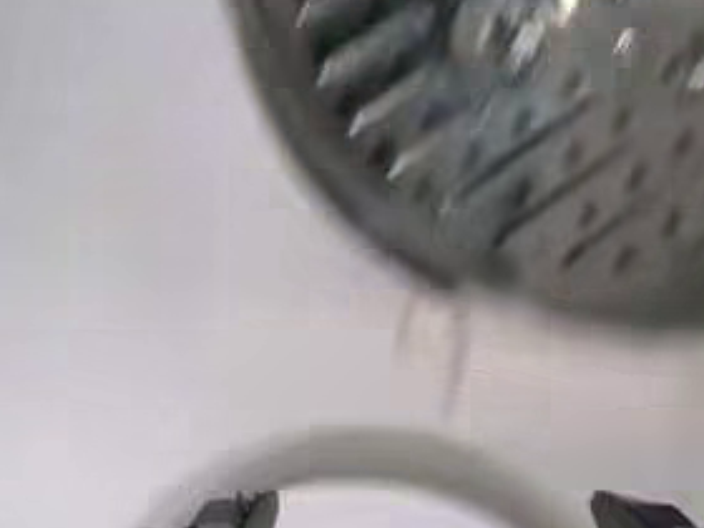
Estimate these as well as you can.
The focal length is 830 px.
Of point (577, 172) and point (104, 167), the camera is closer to point (577, 172).
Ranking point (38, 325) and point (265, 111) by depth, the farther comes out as point (38, 325).
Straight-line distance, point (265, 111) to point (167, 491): 27.7 centimeters.
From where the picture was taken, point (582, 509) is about 46.7 centimeters away.
